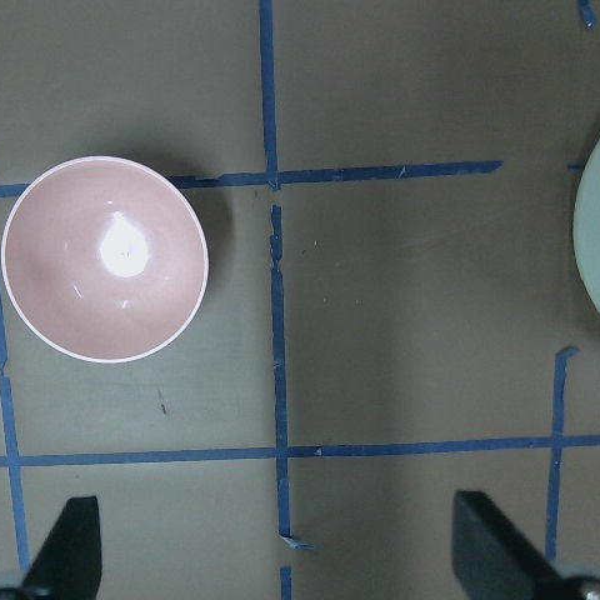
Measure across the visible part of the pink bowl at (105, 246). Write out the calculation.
Actual size ~ 14.9 cm
Edges: (105, 156), (105, 361)
Apparent size = 361 - 156 = 205 px
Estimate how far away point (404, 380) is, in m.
0.498
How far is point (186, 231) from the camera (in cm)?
44.6
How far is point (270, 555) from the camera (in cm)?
53.0
